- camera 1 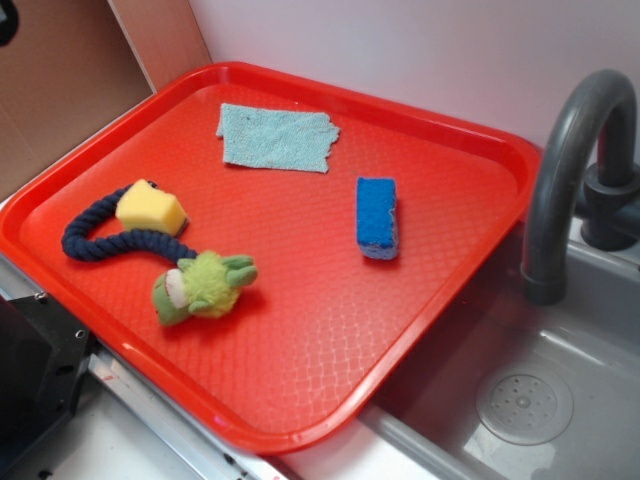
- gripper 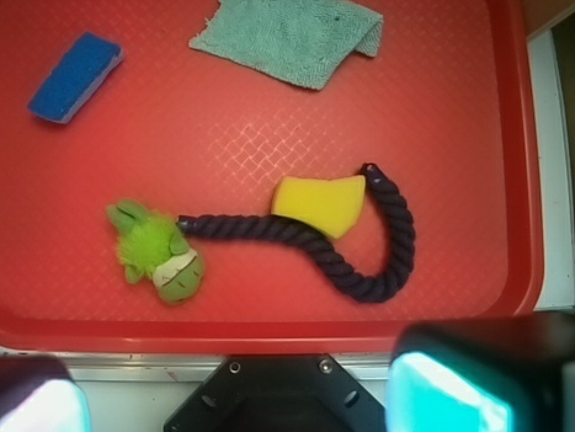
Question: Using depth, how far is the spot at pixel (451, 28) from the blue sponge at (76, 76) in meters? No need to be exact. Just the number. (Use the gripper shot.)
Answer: 0.27

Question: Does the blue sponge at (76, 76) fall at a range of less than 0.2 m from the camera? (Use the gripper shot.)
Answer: Nope.

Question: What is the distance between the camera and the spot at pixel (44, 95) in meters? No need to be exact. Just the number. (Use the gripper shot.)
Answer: 0.25

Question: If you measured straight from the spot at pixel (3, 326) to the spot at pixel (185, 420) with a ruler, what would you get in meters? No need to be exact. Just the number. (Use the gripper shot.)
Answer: 0.14

